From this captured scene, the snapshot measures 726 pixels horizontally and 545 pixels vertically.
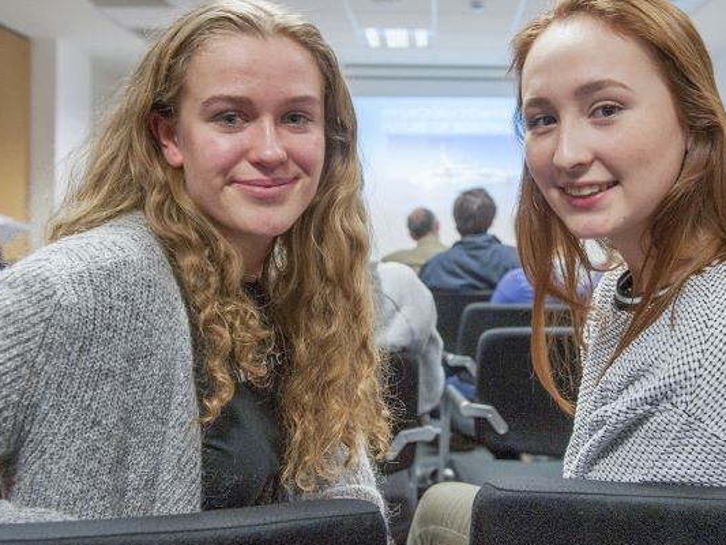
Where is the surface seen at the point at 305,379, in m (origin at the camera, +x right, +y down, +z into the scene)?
(-0.08, 0.15, 1.08)

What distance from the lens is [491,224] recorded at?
3.82 meters

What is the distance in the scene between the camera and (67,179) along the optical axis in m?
1.12

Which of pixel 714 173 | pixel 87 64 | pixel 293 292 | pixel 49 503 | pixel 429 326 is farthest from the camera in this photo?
pixel 87 64

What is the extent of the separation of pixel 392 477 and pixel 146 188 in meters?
1.29

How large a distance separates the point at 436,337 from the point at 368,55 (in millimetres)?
5858

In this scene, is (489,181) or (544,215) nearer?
(544,215)

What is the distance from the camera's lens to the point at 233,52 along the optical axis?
0.98 metres

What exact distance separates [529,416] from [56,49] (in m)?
7.18

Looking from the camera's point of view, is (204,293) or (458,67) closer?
(204,293)

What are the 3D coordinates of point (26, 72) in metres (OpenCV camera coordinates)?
(-3.21, -1.91, 7.90)

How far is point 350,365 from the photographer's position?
45.7 inches

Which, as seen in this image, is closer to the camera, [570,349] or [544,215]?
[544,215]

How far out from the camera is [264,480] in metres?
0.97

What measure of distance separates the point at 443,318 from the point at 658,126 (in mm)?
2464

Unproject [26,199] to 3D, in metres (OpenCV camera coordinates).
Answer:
(-3.30, -0.72, 8.10)

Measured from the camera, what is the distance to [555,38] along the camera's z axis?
0.93 meters

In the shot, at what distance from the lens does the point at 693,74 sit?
905 millimetres

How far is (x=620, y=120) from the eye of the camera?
894mm

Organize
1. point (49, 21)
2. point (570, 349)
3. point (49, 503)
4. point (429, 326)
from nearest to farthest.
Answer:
1. point (49, 503)
2. point (570, 349)
3. point (429, 326)
4. point (49, 21)

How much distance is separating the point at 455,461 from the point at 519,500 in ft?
4.78

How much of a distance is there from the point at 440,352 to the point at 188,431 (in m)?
1.74

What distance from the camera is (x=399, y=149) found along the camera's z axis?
8719mm
